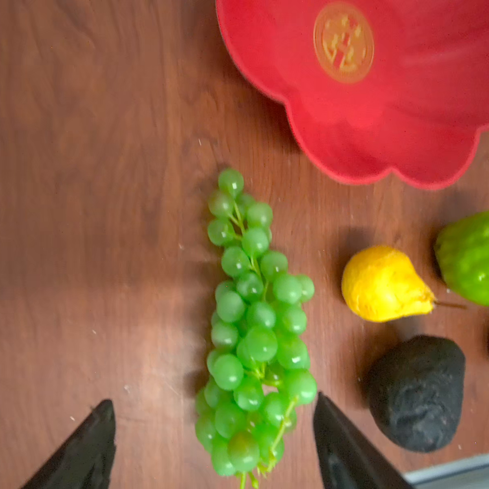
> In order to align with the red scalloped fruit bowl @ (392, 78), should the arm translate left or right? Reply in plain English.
Relative to the end effector, the red scalloped fruit bowl falls on the right.
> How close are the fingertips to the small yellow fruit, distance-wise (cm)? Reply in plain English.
The small yellow fruit sits 16.1 centimetres from the gripper's fingertips.
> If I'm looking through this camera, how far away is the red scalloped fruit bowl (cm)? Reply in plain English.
The camera sees the red scalloped fruit bowl at a depth of 24.7 centimetres.
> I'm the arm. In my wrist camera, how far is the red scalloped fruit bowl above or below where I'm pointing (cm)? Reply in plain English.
The TCP, moving up or down in the tool frame to center on the red scalloped fruit bowl, needs to go 10.7 centimetres up.
